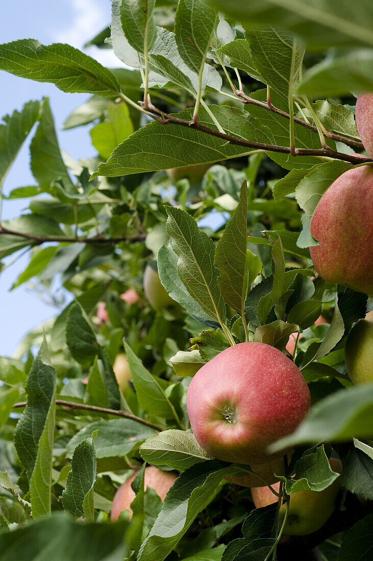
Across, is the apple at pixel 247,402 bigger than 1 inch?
Yes
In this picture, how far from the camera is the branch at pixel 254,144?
About 20.4 inches from the camera.
